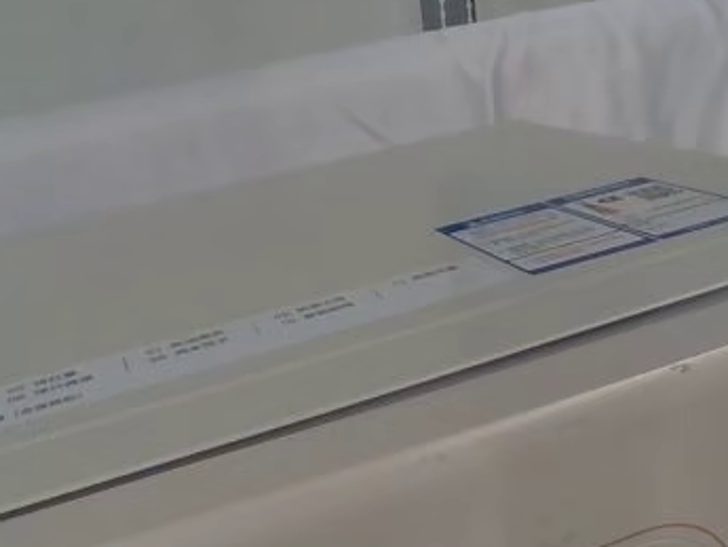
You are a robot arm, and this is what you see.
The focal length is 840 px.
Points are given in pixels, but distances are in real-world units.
The distance from point (277, 134) to point (51, 77) is 29 cm.
Measured from the camera, point (51, 77) is 69 cm away.
Relative to the camera, point (1, 32) sits at a depth of 67 cm.
The z-distance from the camera to point (277, 134) is 51 cm.
The camera sees point (243, 488) at a depth of 17 cm.
Out of point (5, 214) and point (507, 415), the one further from the camera is point (5, 214).
